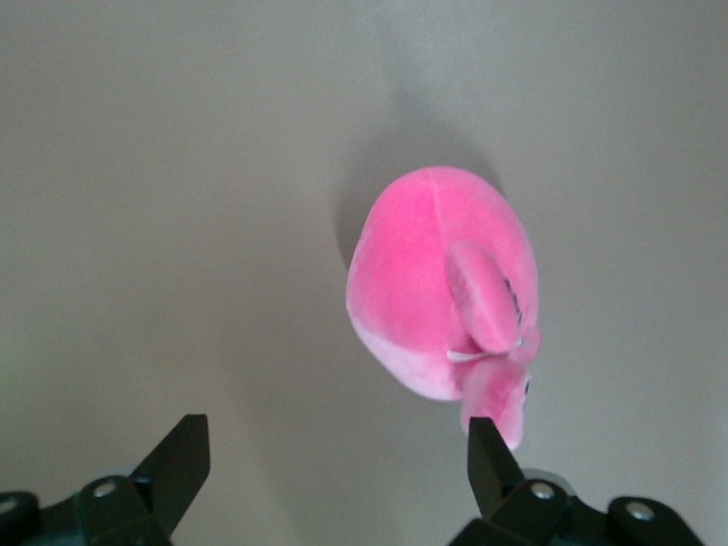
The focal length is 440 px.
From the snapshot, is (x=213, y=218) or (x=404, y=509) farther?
(x=404, y=509)

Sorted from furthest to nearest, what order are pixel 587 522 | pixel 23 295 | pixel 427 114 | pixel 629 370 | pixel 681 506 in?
1. pixel 23 295
2. pixel 681 506
3. pixel 629 370
4. pixel 427 114
5. pixel 587 522

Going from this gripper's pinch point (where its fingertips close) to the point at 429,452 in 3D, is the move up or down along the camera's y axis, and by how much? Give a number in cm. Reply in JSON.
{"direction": "down", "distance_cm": 11.8}

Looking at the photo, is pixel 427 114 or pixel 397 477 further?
pixel 397 477

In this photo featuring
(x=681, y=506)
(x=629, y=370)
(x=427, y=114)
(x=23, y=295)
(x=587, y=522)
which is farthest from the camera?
(x=23, y=295)

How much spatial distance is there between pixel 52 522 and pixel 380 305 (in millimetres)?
208

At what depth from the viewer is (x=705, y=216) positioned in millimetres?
356

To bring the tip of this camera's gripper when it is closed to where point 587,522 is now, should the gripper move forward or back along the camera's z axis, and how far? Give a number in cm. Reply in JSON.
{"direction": "back", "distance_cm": 6.3}

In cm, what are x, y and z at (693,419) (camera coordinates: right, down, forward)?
(30.3, 13.1, 40.6)

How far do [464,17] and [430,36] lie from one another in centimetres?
2.9

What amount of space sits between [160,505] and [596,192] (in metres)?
0.369

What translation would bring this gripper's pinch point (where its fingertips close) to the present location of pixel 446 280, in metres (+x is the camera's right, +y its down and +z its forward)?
(0.055, -0.061, 0.088)

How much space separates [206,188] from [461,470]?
0.377 meters

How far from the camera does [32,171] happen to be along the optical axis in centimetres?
42.2

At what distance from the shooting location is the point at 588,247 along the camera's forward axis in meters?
0.374

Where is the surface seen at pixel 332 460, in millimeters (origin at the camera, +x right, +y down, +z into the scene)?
(-37, 196, 473)

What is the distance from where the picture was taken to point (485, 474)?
0.128 meters

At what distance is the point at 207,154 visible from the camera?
39.5 centimetres

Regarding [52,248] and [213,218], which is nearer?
[213,218]

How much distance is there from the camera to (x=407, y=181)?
0.294 metres

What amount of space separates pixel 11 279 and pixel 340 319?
0.352 m

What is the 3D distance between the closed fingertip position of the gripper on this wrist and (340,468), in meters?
0.342

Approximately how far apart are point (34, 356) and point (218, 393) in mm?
215

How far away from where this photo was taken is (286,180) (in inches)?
15.46

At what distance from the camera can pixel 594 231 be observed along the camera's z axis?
1.214 feet

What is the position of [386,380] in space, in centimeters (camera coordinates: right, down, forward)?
(1.9, 10.2, 43.7)

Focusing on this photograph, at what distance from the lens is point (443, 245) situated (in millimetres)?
256
